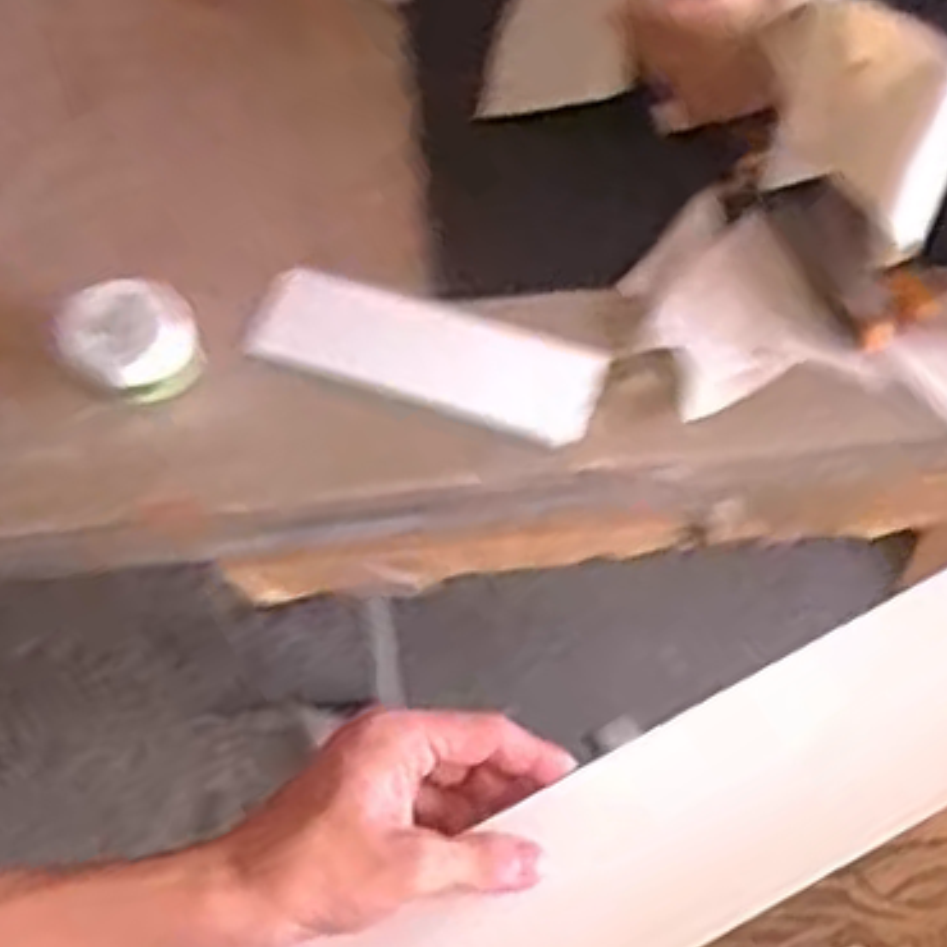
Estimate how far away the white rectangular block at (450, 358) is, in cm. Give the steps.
Opposite edges: (263, 305), (597, 405)
Physical size ≈ 17.3 cm
Size in the image = √((597 − 263)² + (405 − 305)²) = 349 px
Focal length ≈ 1440 px
Distance from the camera = focal length × physical size / size in the image = 1440 × 17.3 / 349 = 71.4 cm
